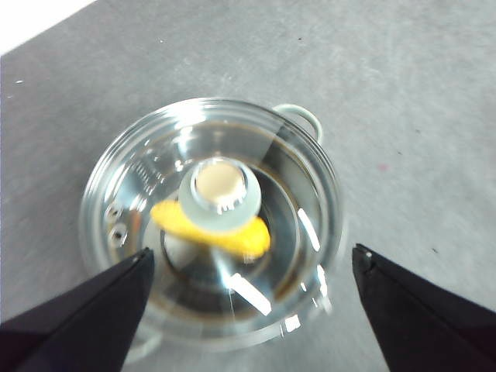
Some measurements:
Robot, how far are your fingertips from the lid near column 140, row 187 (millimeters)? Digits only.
259
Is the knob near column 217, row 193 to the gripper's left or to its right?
left
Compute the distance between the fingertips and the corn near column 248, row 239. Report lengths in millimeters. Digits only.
239
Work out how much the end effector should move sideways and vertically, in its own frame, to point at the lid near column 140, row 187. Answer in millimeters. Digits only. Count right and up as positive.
(-116, -56)
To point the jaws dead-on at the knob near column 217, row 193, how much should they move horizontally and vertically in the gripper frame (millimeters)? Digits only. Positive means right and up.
(-29, -32)
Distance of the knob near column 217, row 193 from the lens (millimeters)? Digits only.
281
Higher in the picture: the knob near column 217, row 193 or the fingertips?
the knob near column 217, row 193
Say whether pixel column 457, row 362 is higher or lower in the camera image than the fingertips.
lower
